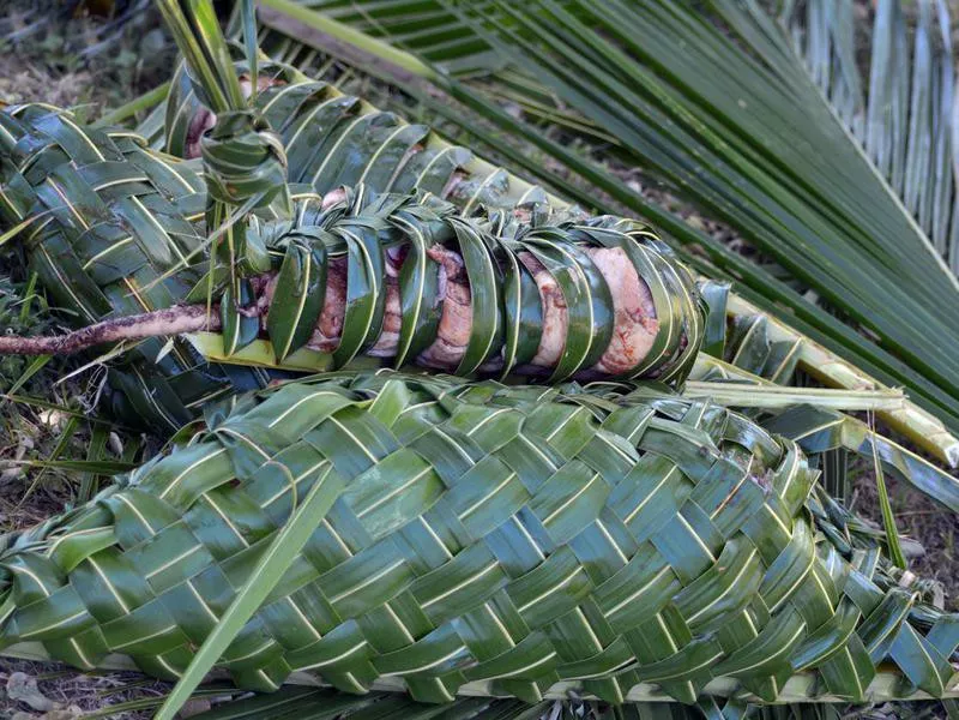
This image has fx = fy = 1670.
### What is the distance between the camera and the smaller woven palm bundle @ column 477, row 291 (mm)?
1607 mm

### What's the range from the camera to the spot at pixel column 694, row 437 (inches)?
62.0 in

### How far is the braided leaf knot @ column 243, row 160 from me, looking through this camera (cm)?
136.7 cm

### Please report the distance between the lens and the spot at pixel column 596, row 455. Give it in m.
1.534 m

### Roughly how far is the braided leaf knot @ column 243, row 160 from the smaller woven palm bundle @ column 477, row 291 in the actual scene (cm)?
32.2 cm

